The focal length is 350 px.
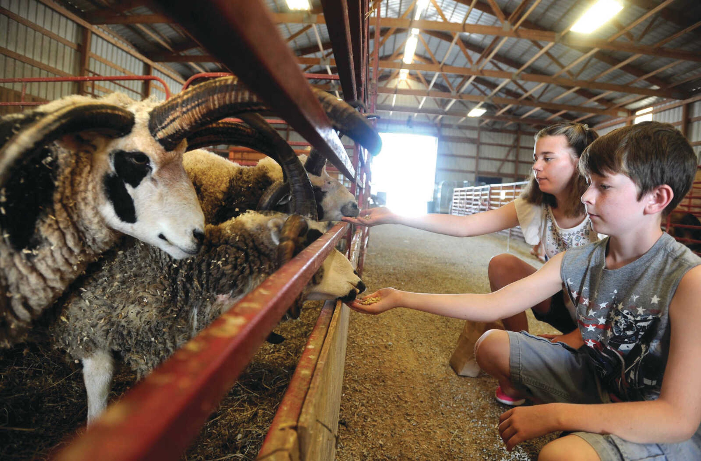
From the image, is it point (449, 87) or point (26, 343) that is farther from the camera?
point (449, 87)

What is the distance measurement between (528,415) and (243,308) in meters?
1.03

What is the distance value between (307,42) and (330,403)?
16766 millimetres

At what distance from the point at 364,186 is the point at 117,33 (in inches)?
487

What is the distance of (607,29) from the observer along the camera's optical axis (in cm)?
1018

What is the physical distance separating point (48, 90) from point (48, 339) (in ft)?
38.4

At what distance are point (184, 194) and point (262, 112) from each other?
2.01 ft

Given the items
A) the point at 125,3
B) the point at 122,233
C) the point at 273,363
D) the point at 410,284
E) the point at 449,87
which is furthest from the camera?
the point at 449,87

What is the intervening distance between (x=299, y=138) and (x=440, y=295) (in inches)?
885

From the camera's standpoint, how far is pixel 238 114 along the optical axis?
4.14ft

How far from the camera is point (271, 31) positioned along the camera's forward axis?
49cm

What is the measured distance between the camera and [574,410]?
106 centimetres

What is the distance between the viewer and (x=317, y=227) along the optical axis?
5.97ft

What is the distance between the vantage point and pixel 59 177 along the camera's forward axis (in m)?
1.35

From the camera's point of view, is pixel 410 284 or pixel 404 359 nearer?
pixel 404 359

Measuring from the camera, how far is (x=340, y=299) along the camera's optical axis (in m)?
1.71

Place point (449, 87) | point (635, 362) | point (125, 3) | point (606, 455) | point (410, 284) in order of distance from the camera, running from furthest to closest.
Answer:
point (449, 87) → point (125, 3) → point (410, 284) → point (635, 362) → point (606, 455)

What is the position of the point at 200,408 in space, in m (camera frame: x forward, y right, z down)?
(0.35, -0.15, 0.18)

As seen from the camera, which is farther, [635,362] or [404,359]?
[404,359]

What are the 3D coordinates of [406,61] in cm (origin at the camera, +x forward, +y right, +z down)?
(1481, 236, -715)

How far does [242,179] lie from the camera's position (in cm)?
269

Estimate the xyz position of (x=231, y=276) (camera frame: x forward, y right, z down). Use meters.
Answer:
(1.71, -0.58, 0.22)

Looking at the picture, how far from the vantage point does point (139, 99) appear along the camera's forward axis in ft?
45.2
